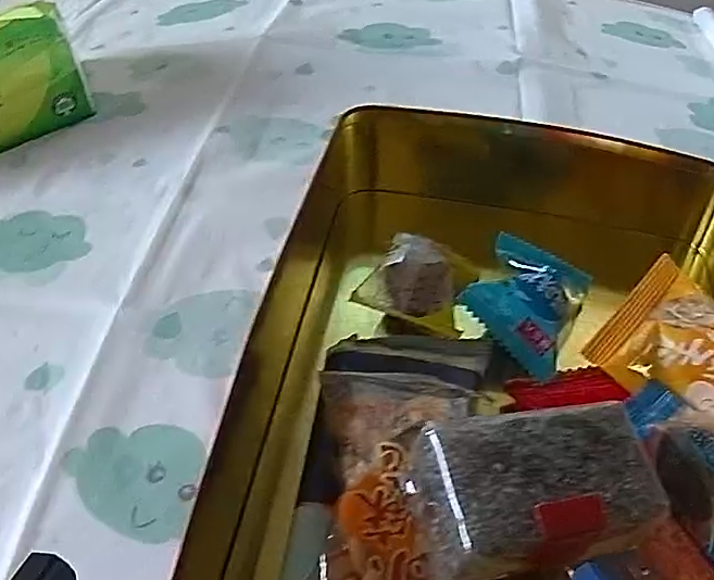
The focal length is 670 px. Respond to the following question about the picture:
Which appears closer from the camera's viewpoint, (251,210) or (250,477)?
(250,477)

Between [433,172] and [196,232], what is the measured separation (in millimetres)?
111

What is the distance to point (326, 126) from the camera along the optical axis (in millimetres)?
360

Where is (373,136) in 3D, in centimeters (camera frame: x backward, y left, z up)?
(-28.7, -0.7, 6.7)

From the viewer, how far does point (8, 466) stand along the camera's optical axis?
0.719 feet

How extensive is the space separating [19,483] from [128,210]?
0.491ft

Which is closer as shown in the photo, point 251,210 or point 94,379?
point 94,379

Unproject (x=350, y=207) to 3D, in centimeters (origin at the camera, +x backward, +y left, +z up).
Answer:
(-30.2, 0.3, 3.7)

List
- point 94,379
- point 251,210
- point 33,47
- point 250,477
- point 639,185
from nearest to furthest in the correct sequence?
point 250,477
point 94,379
point 639,185
point 251,210
point 33,47

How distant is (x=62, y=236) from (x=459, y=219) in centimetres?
18.9

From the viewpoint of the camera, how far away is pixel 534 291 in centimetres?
23.7

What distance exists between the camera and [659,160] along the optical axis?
0.873 ft

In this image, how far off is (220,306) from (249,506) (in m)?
0.094

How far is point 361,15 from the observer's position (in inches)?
18.34

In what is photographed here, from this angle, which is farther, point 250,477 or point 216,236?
point 216,236

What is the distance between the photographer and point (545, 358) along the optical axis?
0.235m

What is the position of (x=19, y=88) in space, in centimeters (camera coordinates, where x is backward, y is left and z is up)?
(-34.2, 19.2, 12.2)

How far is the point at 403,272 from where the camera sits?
9.71 inches

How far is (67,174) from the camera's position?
0.341m

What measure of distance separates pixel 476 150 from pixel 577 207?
55 mm

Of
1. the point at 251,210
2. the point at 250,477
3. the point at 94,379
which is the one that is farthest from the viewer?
the point at 251,210

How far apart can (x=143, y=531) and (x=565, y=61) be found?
38.2 cm

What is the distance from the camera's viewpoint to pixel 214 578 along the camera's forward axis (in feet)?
0.556
